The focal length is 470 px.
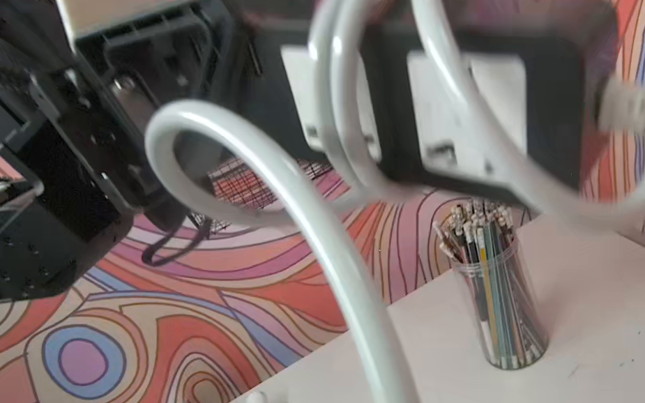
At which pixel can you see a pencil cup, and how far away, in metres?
(498, 290), 0.494 metres

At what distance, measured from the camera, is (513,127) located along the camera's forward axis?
0.111m

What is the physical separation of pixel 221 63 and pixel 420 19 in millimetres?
90

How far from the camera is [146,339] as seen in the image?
79.0 cm

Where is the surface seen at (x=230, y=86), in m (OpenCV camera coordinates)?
(-0.032, -0.040, 0.187)

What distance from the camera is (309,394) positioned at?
681mm

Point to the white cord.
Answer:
(355,262)

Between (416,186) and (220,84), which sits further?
(220,84)

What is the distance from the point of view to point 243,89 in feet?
0.612

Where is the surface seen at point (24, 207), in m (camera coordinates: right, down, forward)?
(-0.164, 0.004, 0.312)

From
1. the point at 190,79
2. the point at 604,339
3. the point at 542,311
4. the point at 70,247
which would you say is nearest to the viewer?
the point at 190,79

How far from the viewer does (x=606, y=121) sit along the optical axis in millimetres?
106

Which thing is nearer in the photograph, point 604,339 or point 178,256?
point 604,339

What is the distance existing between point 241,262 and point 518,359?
1.467 feet

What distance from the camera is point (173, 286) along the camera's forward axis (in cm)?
77.7

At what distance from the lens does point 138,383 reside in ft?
2.638

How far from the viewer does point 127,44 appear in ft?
0.668

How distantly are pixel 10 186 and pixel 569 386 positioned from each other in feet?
1.710

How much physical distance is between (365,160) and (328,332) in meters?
0.716
